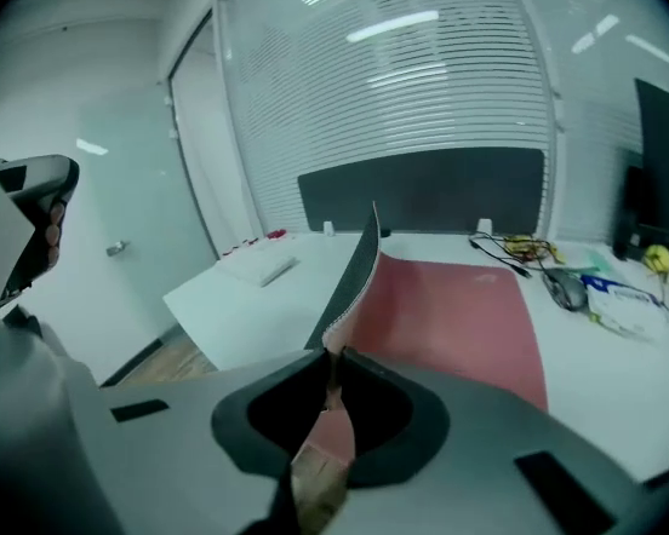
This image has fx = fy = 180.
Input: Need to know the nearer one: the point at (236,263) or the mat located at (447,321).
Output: The mat located at (447,321).
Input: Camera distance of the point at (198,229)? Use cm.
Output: Approx. 139.2 cm.
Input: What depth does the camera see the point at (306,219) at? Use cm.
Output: Approx. 78.3 cm.
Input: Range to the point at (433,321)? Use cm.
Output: Approx. 25.8 cm.
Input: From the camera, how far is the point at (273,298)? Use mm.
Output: Approx. 399 mm.
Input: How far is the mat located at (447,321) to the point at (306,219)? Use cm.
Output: Approx. 68.0 cm.
